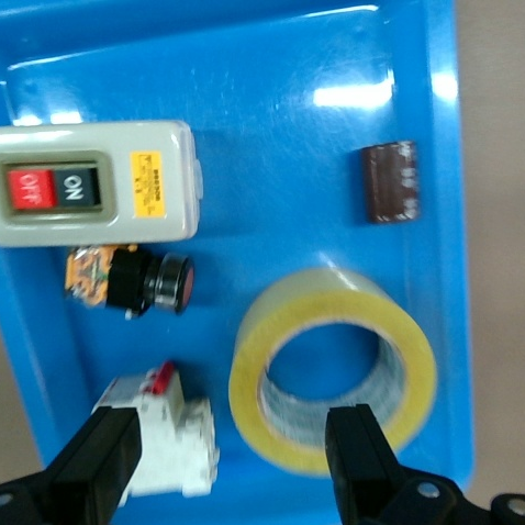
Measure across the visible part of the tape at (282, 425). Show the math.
Actual size ≈ 11.1 cm
Opposite edges: (230, 402), (423, 334)
Size in pixels = √((423 - 230)² + (402 - 334)²) = 205 px
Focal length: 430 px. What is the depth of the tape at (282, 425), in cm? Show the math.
Depth = focal length × actual size / size in pixels = 430 × 11.1 / 205 = 23.3 cm
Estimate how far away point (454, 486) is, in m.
0.094
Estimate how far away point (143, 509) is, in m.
0.287
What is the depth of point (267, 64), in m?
0.236
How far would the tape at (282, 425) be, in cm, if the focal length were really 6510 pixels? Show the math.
Depth = focal length × actual size / size in pixels = 6510 × 11.1 / 205 = 352.5 cm
